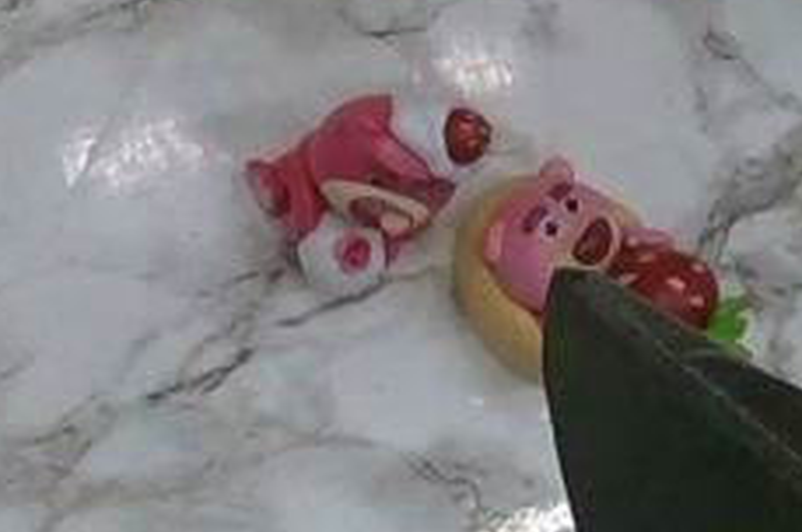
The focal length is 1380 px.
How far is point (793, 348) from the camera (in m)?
0.404
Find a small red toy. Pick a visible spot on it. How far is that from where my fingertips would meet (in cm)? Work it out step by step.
Where the fingertips would meet: pixel (153, 305), depth ≈ 14.9 cm
Small red toy: pixel (379, 169), depth ≈ 32.5 cm
Forward = object depth − fingertip depth = 32.5 − 14.9 = 17.6 cm
Right of the fingertips ≈ 4.6 cm
Down from the fingertips ≈ -1.0 cm
Straight-line distance = √(forward² + right² + down²) = √(17.6² + 4.6² + (-1.0)²) = 18.2 cm
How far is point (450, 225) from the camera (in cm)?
38.1
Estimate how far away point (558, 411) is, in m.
0.146
